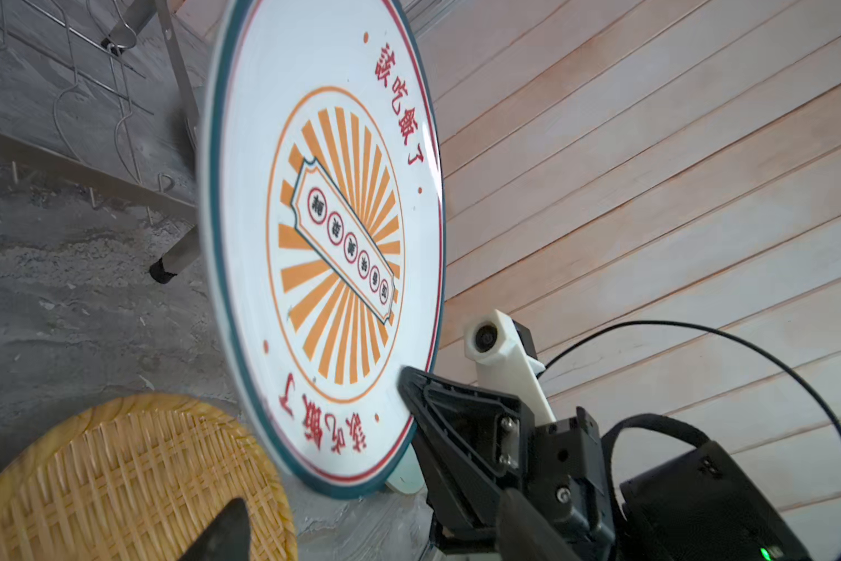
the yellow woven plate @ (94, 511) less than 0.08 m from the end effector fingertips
nope
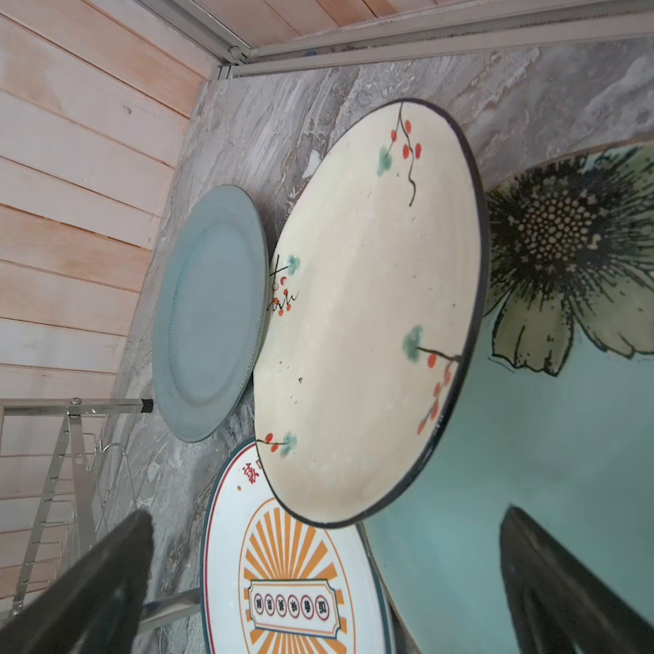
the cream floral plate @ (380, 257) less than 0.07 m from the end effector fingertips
nope
